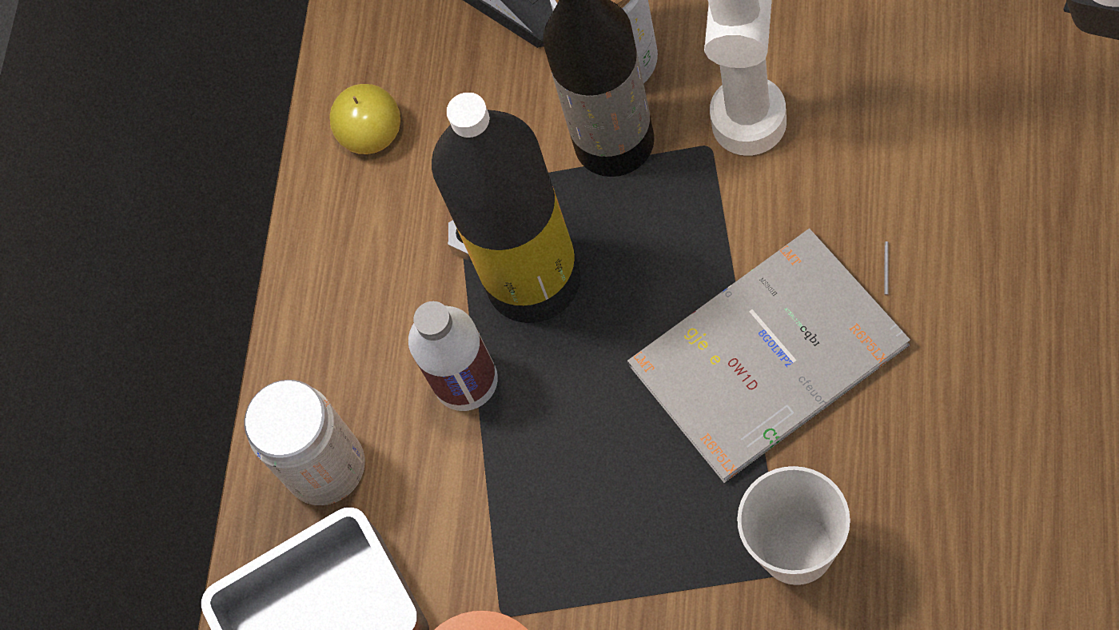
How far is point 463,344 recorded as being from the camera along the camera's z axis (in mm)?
1501

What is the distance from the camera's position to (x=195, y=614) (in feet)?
6.60

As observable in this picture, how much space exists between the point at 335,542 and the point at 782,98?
22.30 inches

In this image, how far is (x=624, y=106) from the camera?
61.52 inches

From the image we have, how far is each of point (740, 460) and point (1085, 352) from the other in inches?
12.18

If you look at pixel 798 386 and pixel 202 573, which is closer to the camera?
pixel 798 386

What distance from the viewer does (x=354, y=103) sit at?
1669 millimetres

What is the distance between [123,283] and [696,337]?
599 mm

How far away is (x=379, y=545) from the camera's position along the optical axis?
1.51 metres

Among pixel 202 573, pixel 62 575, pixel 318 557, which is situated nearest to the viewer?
pixel 318 557

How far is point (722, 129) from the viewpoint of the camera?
5.353 ft

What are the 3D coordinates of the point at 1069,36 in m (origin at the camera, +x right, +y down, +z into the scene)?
(0.471, -0.257, 1.654)

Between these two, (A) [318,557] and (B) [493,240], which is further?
(A) [318,557]

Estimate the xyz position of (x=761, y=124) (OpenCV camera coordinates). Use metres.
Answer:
(0.183, -0.173, 1.626)

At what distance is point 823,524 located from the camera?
58.92 inches

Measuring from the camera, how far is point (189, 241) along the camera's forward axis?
196.1cm

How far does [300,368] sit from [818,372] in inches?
18.48
